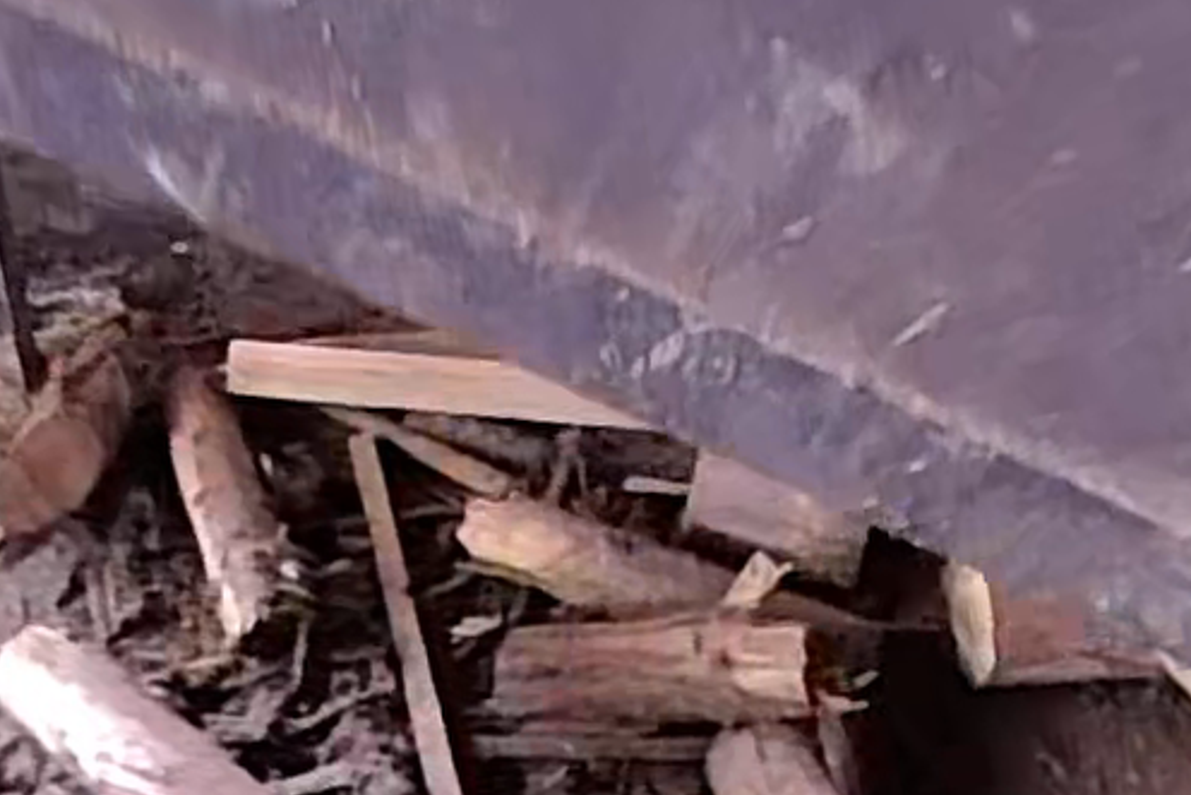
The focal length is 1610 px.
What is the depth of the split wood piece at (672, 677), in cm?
103.8
